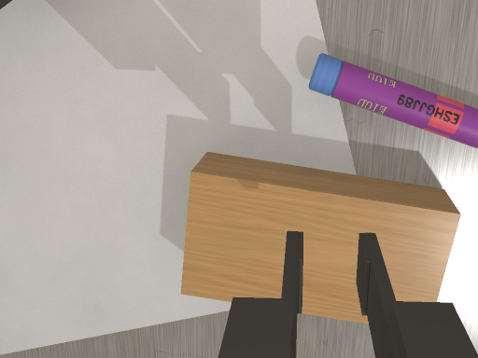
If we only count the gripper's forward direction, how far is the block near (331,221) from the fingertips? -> Approx. 3.5 cm.
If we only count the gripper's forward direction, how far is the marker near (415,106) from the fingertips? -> Approx. 4.8 cm.
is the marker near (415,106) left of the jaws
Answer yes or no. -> No.
